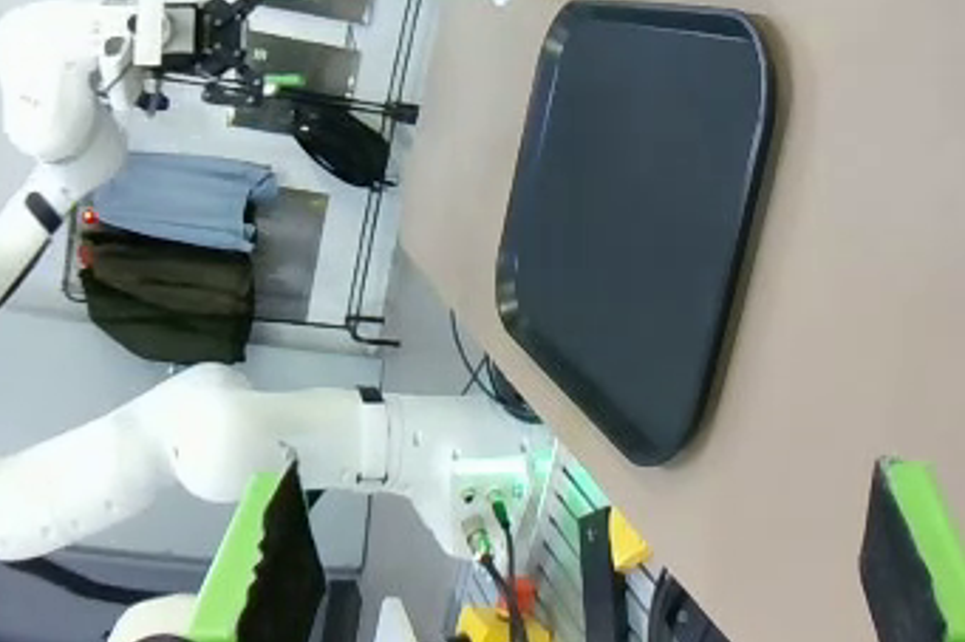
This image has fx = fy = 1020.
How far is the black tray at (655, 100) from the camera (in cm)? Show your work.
Physical size ≈ 26.5 cm
Opposite edges: (588, 415), (675, 5)
Apparent size = √((675 − 588)² + (415 − 5)²) = 419 px
Distance = focal length × physical size ÷ apparent size = 1020 × 26.5 ÷ 419 = 64.5 cm
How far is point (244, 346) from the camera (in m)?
4.219
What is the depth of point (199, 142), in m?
4.190
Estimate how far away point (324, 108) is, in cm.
419.6
